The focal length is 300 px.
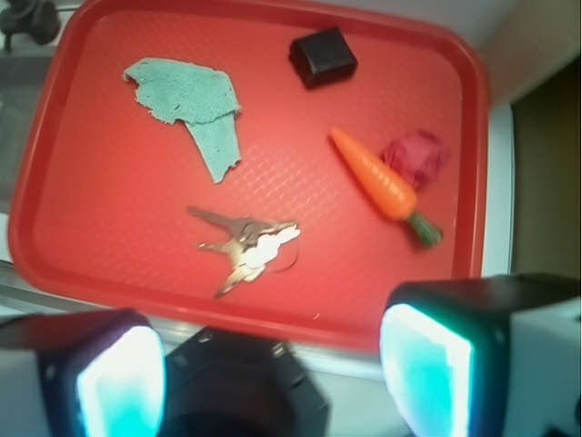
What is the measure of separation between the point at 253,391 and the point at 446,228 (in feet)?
0.707

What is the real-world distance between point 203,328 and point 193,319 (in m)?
0.013

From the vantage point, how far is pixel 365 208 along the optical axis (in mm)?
265

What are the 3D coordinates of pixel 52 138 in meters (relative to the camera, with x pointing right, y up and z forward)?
(-0.211, 0.079, 0.268)

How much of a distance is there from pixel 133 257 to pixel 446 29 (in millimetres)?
364

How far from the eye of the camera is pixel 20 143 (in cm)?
28.5

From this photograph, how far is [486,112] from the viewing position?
10.45 inches

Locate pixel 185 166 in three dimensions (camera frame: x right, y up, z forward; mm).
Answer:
(-80, 50, 265)

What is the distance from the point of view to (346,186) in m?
0.267

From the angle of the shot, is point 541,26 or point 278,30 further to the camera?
point 278,30

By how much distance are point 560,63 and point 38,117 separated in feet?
1.469

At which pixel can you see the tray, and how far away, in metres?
[85,273], 0.254 metres

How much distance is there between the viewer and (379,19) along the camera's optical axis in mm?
276

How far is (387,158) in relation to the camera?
9.65 inches

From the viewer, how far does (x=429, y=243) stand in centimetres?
23.8

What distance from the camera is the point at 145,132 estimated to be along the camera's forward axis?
0.268 meters
